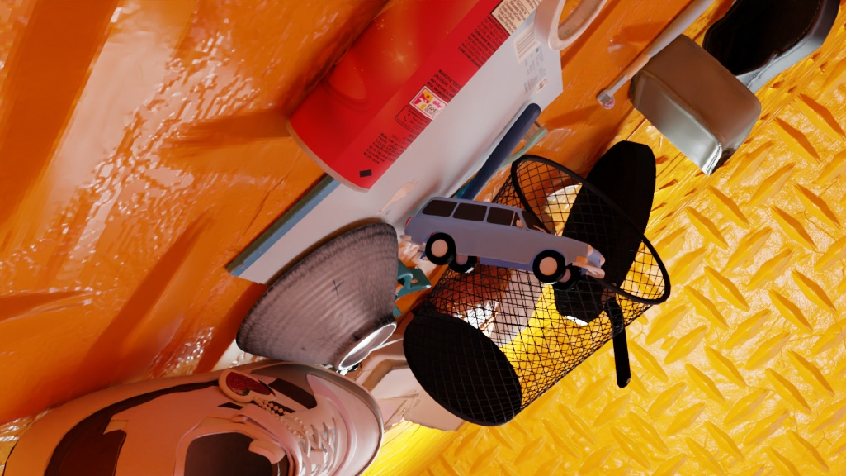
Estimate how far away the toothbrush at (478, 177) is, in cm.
60.0
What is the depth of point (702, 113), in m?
0.743
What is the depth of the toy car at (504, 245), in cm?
56.3
